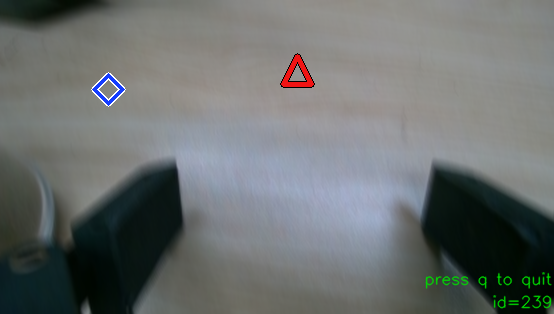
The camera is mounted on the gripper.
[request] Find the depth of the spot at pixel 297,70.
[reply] 172 millimetres
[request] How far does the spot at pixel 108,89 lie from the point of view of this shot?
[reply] 172 millimetres
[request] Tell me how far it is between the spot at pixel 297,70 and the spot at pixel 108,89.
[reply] 114 millimetres
